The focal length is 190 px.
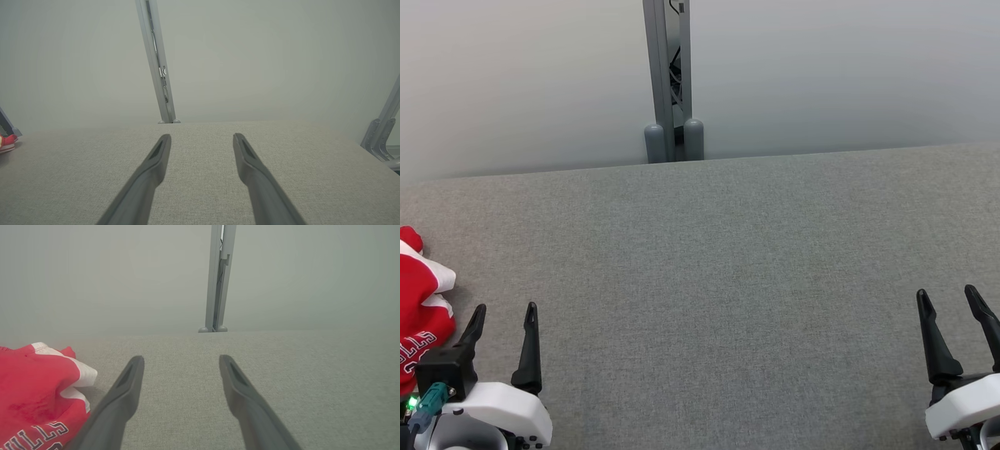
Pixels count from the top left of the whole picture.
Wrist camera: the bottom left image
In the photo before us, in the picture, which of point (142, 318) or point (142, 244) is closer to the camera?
point (142, 244)

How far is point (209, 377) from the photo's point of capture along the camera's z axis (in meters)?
0.31

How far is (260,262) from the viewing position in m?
0.67

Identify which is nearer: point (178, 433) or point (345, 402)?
point (178, 433)

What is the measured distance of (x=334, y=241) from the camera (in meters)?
0.65

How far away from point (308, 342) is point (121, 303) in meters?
0.59

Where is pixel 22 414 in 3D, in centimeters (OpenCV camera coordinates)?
(-16.2, 7.0, 15.2)

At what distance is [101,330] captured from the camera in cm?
70.8

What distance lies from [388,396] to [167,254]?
617 millimetres

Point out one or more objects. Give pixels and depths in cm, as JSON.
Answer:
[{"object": "garment", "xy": [3, 407], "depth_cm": 14.8}]

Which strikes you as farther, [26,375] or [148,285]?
[148,285]

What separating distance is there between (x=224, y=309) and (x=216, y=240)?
239mm

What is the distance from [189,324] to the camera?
741mm

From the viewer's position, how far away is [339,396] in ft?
0.93

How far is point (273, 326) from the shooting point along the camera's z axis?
79.1 centimetres

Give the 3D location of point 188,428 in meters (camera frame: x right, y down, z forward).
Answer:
(-0.014, 0.110, 0.224)

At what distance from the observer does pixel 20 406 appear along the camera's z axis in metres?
0.15

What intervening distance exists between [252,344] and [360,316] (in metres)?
0.68
